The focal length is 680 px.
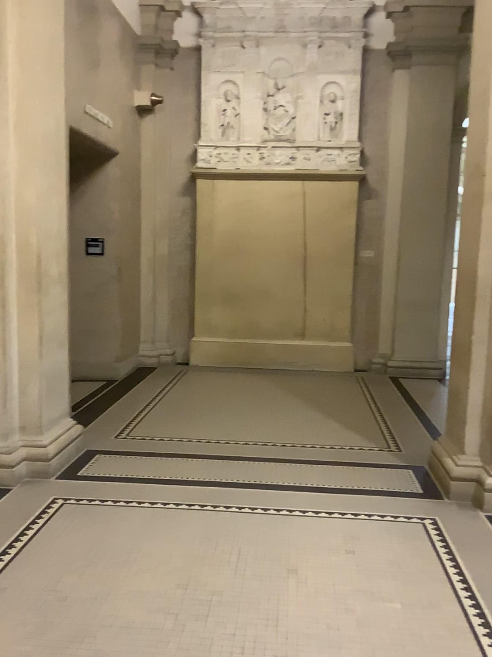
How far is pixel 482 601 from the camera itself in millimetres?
3140

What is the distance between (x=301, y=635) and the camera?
2.83 m

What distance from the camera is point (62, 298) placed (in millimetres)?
4825

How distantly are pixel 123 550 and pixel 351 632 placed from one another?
4.30ft

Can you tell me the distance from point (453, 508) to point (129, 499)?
207 cm

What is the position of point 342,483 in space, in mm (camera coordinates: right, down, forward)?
(673, 1081, 4718)

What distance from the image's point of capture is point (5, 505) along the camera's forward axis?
4.09 m

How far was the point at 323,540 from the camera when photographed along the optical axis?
377cm

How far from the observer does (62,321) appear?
15.9 ft

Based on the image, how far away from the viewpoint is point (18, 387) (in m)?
4.70

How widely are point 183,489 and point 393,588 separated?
5.48 ft

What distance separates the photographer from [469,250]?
437cm

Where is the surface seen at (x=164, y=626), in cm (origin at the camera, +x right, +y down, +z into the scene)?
(-35, 127, 287)

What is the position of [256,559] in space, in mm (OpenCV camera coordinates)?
(54, 1203, 3511)

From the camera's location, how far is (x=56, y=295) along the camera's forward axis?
477cm
